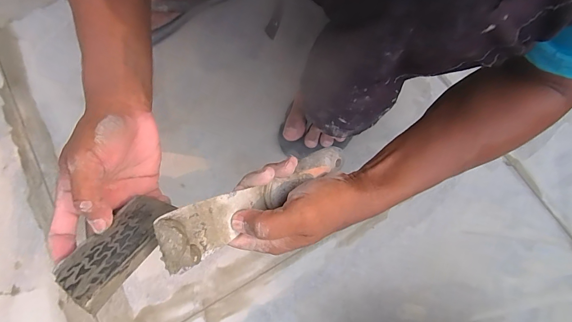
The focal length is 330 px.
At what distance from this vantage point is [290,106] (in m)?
0.493

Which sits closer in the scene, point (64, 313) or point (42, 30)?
point (64, 313)

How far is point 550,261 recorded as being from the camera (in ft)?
1.475

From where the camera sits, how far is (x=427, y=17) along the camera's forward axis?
15.2 centimetres

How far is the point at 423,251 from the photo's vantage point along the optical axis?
43.9cm

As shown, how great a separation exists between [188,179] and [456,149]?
343 mm

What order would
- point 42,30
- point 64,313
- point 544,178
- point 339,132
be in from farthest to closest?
1. point 42,30
2. point 544,178
3. point 64,313
4. point 339,132

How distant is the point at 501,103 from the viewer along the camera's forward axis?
0.270 metres

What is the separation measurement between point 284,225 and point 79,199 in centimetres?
15.7

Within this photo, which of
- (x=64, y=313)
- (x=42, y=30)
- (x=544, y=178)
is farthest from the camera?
(x=42, y=30)

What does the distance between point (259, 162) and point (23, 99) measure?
1.220ft

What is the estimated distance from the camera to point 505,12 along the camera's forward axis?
141mm

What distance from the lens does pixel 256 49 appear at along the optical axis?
52.6 cm

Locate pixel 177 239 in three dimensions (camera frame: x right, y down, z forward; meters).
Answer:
(-0.071, 0.052, 0.216)

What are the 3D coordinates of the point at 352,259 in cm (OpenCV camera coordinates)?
(8.6, 12.8, 43.0)

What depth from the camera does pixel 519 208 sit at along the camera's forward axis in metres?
0.464

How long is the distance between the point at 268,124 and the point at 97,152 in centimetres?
27.1

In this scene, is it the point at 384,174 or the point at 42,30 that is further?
the point at 42,30

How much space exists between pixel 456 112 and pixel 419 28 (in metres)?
0.154

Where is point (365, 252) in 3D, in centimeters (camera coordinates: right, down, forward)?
(10.4, 12.0, 43.2)

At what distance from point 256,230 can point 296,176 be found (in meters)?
0.071

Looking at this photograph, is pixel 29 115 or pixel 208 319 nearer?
pixel 208 319

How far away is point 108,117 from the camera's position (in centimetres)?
26.6
